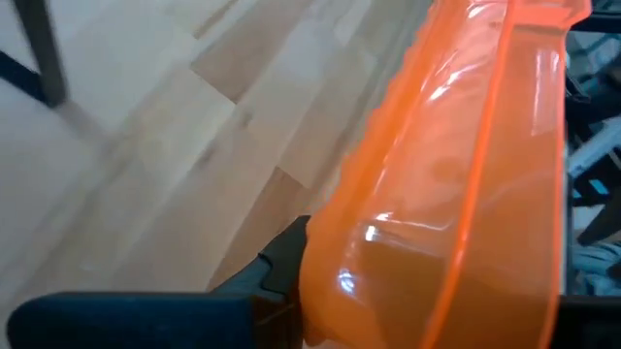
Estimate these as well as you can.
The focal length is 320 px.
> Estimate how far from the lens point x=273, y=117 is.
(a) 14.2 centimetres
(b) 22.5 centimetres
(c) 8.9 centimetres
(b) 22.5 centimetres
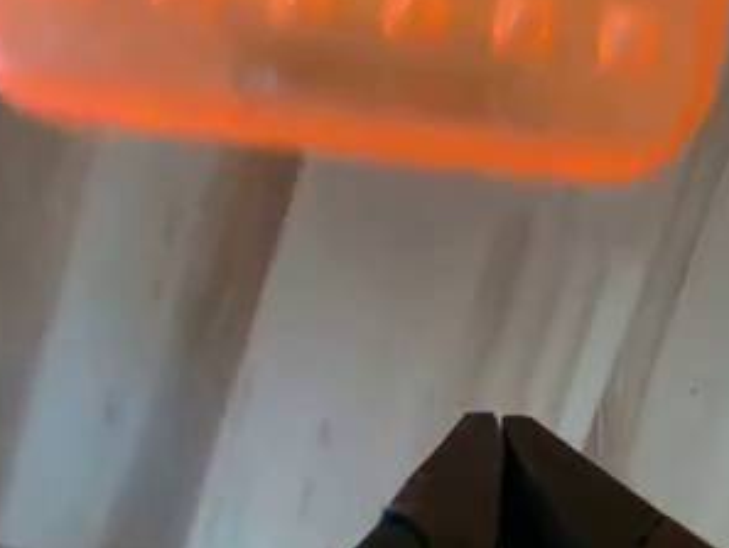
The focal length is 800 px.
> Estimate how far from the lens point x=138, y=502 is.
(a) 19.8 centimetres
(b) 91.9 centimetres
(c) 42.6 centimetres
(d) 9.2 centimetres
(a) 19.8 centimetres
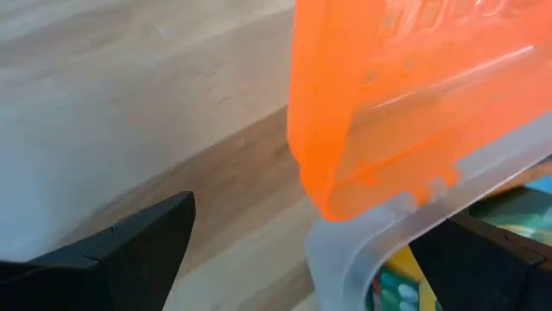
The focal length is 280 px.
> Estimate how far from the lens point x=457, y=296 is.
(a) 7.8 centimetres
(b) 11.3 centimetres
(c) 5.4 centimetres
(a) 7.8 centimetres
